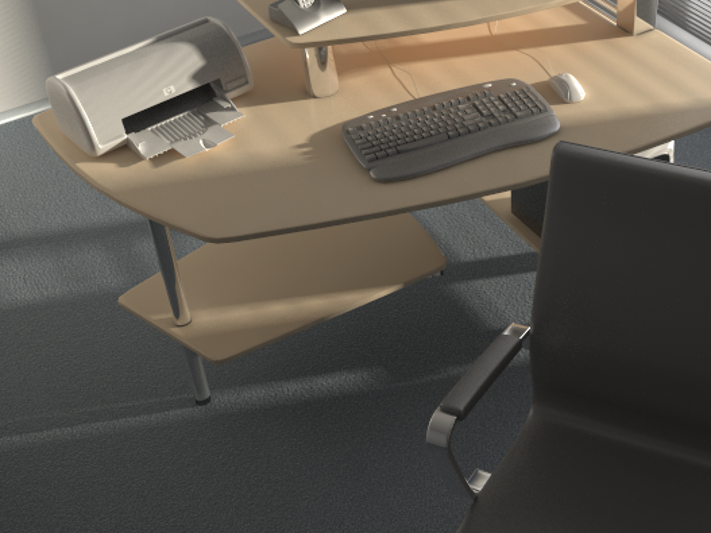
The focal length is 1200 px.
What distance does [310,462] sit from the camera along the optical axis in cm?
297

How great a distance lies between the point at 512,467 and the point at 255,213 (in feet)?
2.54

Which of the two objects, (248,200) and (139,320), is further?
(139,320)

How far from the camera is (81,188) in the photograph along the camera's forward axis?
400 cm

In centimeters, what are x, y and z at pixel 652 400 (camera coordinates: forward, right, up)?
(217, 55, -25)

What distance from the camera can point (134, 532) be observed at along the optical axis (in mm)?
2862

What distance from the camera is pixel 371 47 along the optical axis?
306cm

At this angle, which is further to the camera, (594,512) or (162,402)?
(162,402)

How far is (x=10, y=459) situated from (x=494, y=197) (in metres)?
1.51

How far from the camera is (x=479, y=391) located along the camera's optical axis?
2.03 metres

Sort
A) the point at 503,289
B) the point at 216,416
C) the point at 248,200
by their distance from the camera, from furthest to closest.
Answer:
the point at 503,289
the point at 216,416
the point at 248,200

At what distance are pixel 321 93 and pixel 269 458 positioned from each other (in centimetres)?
91

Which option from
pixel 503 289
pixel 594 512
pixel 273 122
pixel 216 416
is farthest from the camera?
pixel 503 289

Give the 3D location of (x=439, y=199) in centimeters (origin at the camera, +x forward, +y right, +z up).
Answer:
(253, 18, 14)

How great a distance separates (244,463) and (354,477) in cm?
28

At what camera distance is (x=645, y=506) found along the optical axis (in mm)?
2111

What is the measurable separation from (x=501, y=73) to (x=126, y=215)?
4.83 ft

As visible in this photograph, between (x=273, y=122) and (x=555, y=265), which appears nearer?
(x=555, y=265)

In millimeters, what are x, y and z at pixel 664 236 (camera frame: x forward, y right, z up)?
(2031, 533, 52)

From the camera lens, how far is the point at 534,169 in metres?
2.59

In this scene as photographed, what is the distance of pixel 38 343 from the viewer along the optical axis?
3.42 meters

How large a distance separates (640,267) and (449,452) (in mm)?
468

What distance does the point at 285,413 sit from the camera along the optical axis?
3111 mm
